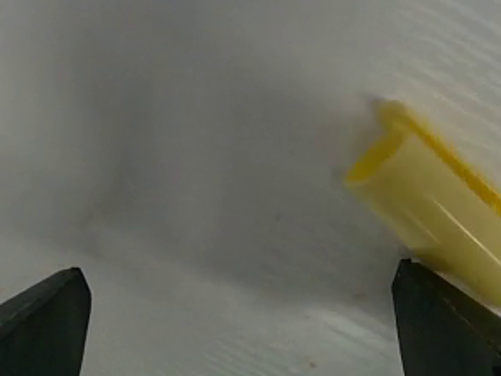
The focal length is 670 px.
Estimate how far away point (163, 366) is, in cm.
17.0
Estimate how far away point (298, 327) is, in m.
0.160
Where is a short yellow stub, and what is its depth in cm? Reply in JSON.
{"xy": [461, 227], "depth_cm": 14.2}
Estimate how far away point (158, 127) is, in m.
0.148
